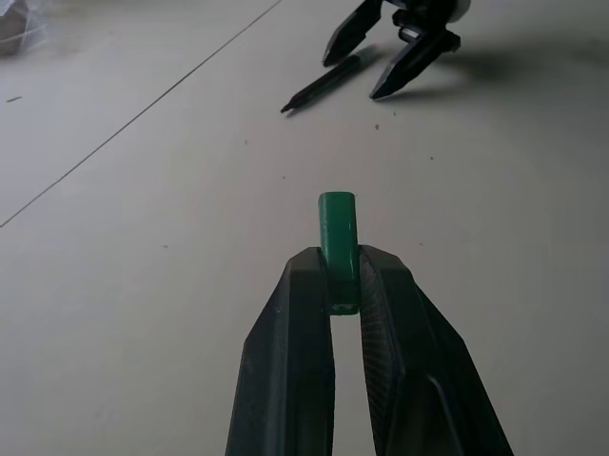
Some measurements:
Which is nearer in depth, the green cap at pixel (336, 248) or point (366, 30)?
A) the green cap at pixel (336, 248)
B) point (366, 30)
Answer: A) the green cap at pixel (336, 248)
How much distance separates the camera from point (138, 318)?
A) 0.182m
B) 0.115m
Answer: A) 0.182m
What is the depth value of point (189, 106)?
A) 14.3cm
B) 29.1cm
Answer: B) 29.1cm
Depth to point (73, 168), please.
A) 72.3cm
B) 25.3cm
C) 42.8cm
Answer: B) 25.3cm
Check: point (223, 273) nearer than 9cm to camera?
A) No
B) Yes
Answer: A) No
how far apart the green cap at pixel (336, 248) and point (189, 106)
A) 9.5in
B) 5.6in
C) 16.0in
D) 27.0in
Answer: A) 9.5in
